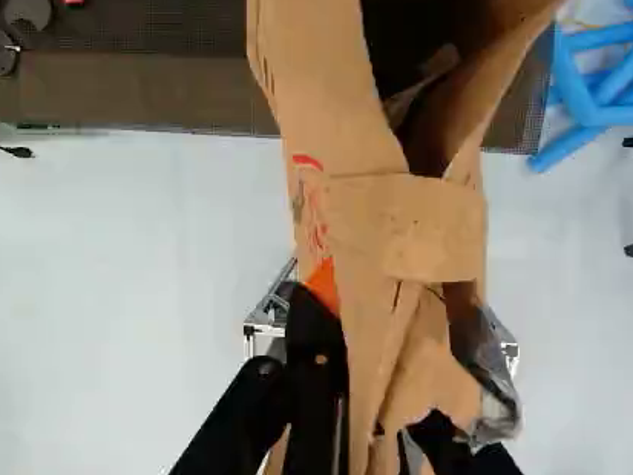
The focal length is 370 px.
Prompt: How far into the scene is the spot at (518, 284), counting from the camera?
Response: 122.3 cm.

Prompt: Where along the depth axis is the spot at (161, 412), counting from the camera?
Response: 158.2 cm.

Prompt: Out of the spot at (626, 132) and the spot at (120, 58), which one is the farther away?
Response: The spot at (626, 132).

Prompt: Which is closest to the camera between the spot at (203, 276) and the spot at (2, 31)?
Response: The spot at (2, 31).

